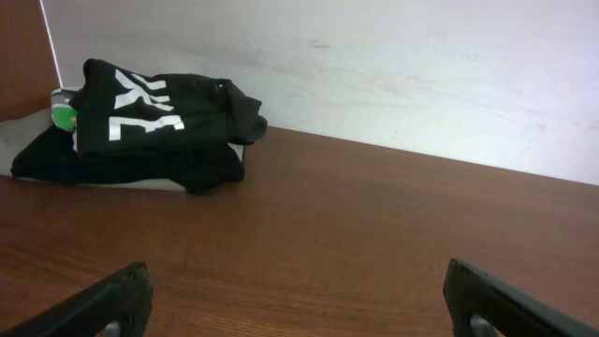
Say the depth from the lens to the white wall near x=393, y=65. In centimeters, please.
About 55.0 centimeters from the camera.
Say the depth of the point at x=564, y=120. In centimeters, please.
About 56.5 centimeters from the camera.
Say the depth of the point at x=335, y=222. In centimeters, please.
About 39.3 centimeters from the camera.
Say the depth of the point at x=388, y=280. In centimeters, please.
About 32.2 centimeters from the camera.
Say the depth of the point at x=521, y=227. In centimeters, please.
About 44.6 centimeters from the camera.
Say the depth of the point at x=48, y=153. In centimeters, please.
About 36.5 centimeters from the camera.
